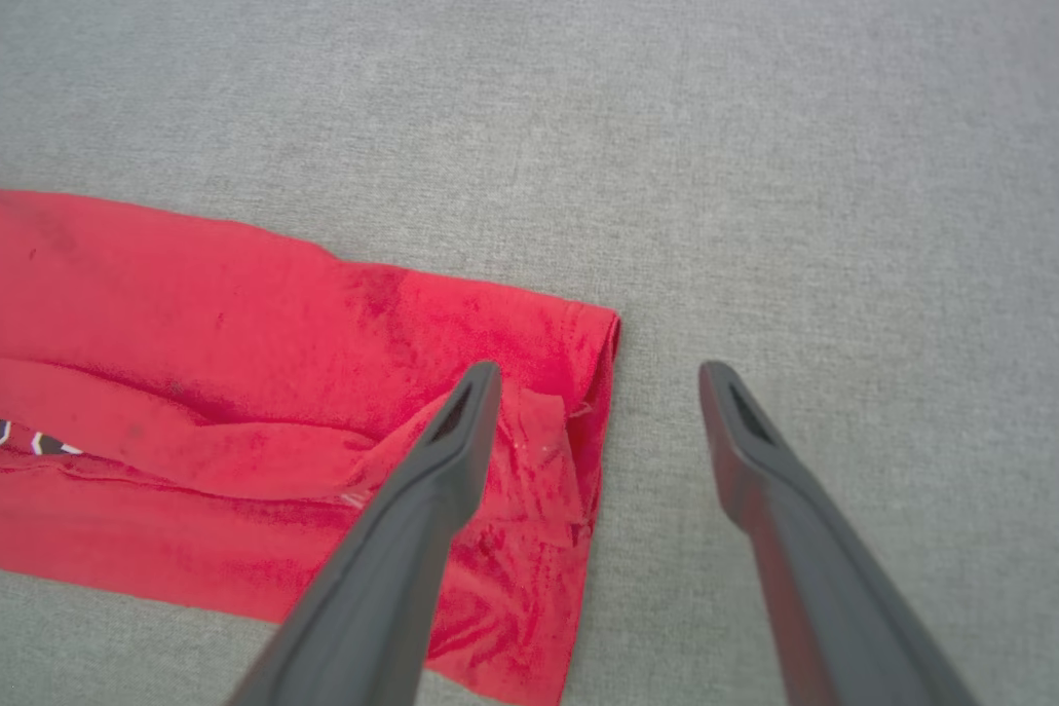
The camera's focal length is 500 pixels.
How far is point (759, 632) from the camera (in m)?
0.166
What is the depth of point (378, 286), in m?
0.190
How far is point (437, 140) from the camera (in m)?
0.224
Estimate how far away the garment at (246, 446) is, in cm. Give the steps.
Physical size ≈ 13.6 cm
Edge pixels: (209, 607), (294, 241)
Size in pixels = sqrt((294 - 209)^2 + (607 - 241)^2) = 376 px
Distance from the camera = focal length * physical size / size in pixels = 500 * 13.6 / 376 = 18.1 cm
